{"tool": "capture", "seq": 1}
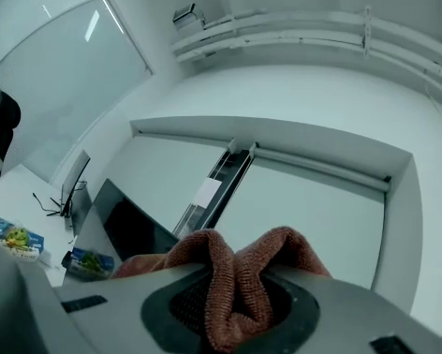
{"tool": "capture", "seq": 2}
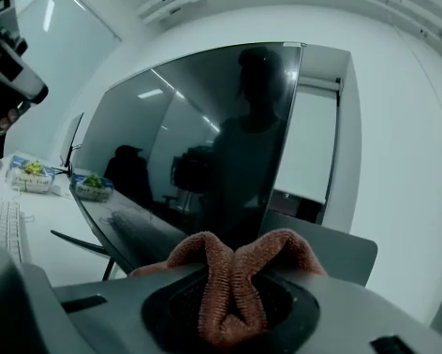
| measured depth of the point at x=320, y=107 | 55.7 cm. |
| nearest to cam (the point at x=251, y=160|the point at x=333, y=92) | The point at x=251, y=160. |
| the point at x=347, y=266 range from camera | 15.1 cm. |
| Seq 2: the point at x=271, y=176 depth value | 10.5 cm. |
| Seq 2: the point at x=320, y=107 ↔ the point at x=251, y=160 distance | 71.4 cm. |
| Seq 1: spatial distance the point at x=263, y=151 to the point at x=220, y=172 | 26.4 cm. |
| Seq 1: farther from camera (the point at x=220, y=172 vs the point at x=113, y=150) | The point at x=113, y=150. |
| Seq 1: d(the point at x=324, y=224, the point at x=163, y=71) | 223.1 cm. |
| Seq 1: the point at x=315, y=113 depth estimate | 53.2 cm. |
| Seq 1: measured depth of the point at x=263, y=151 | 72.5 cm. |
